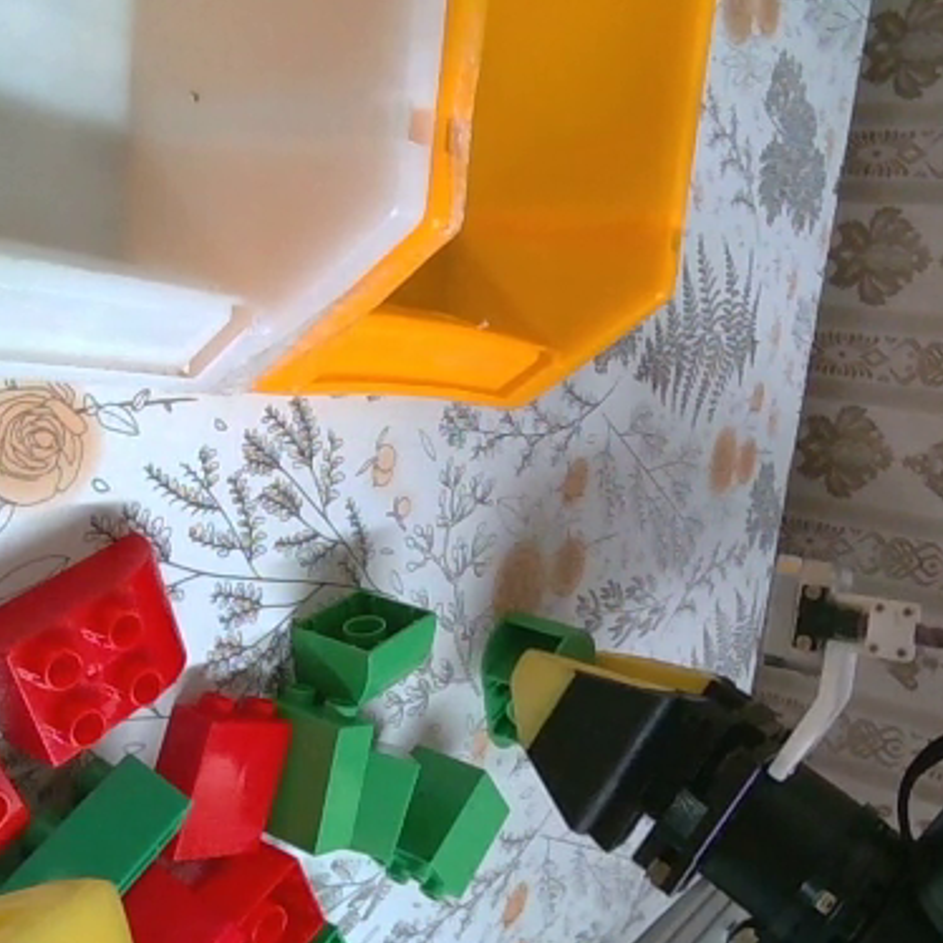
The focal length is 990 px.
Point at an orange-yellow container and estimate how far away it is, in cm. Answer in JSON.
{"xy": [561, 260], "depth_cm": 29.8}
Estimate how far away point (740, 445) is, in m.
0.59
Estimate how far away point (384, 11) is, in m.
0.19
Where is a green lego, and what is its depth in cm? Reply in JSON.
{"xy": [364, 644], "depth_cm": 29.4}
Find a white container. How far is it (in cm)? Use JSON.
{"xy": [16, 165], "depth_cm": 19.7}
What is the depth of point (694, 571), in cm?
57.5
